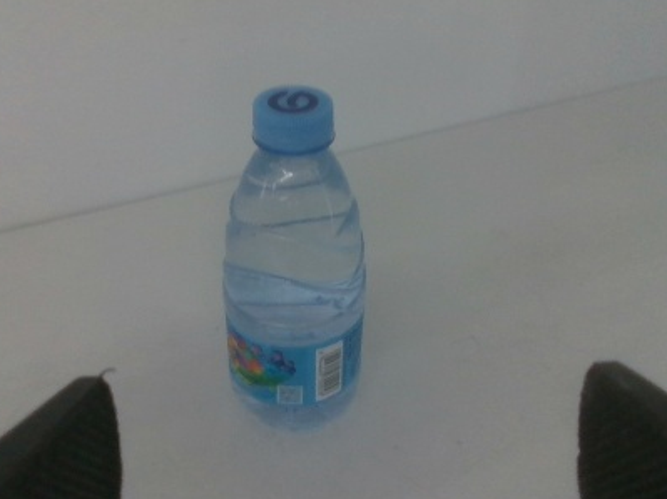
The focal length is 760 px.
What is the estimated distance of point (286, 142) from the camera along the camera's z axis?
0.946 ft

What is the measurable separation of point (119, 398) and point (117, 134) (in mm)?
187

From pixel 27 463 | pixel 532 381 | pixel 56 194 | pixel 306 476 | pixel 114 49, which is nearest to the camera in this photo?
pixel 27 463

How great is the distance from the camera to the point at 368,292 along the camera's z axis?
18.73 inches

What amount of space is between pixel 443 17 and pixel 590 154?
0.554ft

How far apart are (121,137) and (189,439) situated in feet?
0.724

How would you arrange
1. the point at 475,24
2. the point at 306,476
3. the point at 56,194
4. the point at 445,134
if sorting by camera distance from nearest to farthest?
the point at 306,476 → the point at 56,194 → the point at 475,24 → the point at 445,134

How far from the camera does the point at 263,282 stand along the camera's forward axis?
32.0cm

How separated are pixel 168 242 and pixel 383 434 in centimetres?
21.2

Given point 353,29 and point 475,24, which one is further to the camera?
point 475,24

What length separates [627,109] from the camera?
68.8 centimetres

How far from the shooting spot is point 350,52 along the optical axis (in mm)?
543

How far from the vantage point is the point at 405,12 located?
1.786 ft

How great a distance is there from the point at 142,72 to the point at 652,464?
1.449ft

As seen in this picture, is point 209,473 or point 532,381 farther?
point 532,381

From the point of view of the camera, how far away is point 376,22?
0.538 meters

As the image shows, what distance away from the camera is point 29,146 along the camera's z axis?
1.566 ft

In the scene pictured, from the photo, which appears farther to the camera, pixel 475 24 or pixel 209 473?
pixel 475 24

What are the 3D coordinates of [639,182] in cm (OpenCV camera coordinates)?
(23.3, -5.1, 58.3)

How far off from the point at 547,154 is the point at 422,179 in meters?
0.113

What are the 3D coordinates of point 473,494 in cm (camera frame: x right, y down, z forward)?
(6.5, 11.5, 35.8)

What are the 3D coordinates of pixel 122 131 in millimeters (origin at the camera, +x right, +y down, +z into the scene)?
(-140, -79, 500)

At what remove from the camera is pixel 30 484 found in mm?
88
